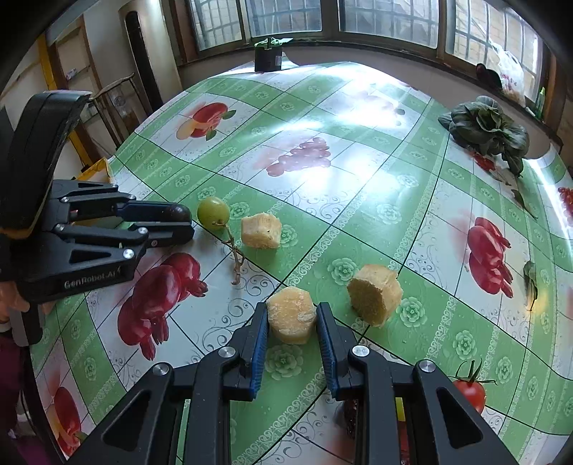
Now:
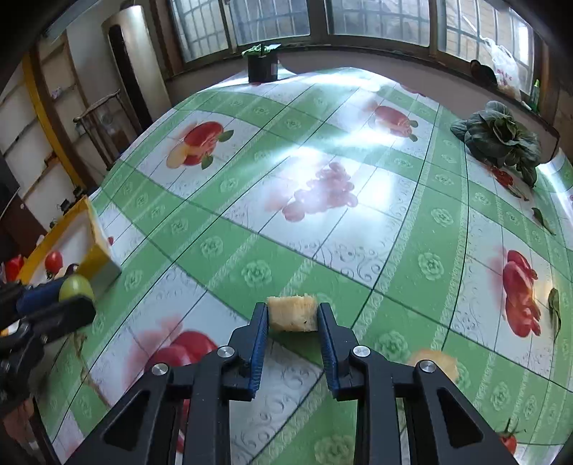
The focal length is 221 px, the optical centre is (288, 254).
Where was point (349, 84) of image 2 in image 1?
[344, 76]
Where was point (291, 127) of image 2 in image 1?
[285, 109]
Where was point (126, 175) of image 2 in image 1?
[140, 145]
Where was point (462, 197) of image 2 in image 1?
[433, 170]
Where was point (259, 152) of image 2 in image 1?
[256, 128]
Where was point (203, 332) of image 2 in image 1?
[188, 253]
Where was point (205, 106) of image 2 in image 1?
[213, 90]
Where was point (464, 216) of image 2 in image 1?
[432, 183]
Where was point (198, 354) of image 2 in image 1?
[182, 269]
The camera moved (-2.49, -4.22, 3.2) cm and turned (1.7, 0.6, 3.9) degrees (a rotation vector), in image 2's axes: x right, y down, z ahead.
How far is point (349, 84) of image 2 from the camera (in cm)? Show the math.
In image 1: (344, 76)
Lens distortion: too large to triangulate
Depth ~ 28.7 cm
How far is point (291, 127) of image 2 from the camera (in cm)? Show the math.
In image 1: (285, 109)
Lens distortion: too large to triangulate
Depth ~ 25.6 cm
